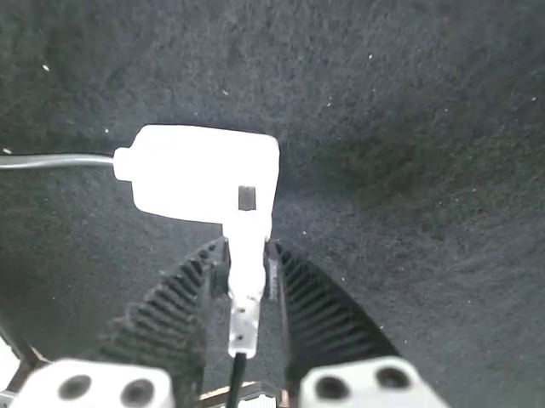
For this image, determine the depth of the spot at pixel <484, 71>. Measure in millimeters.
120
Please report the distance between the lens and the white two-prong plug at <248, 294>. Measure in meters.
0.121
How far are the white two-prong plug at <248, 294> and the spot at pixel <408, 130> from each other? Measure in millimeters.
77
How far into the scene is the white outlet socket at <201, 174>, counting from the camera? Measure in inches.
5.2
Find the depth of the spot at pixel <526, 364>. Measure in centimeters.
21.1
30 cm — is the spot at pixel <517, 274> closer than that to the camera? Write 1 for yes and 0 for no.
1
